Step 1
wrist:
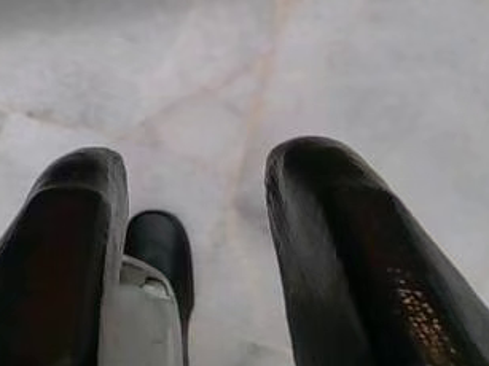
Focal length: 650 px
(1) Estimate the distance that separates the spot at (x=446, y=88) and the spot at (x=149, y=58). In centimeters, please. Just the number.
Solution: 30.6
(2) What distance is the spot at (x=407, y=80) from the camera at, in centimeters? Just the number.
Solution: 68.2
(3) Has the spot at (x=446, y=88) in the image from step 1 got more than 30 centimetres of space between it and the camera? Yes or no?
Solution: yes
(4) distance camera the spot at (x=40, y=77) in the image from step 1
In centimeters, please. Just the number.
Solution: 62.7
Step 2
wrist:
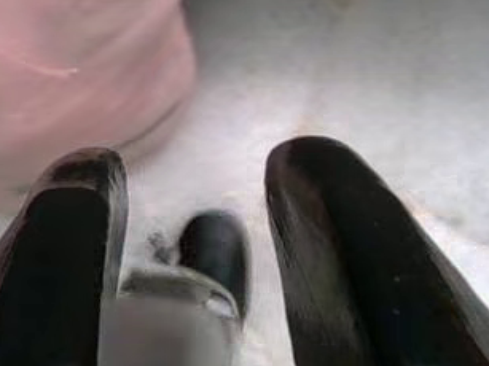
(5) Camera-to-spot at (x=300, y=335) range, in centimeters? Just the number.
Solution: 9.3
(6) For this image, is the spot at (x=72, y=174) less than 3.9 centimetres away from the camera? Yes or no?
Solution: no
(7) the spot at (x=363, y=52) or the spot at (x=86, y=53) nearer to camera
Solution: spot at (x=86, y=53)
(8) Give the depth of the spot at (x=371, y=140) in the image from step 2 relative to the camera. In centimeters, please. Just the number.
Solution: 67.0
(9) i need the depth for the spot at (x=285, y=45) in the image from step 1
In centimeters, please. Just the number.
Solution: 66.4
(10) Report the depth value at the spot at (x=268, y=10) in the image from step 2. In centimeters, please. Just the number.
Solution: 65.7
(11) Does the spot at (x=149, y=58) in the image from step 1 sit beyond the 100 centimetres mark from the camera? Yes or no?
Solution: no
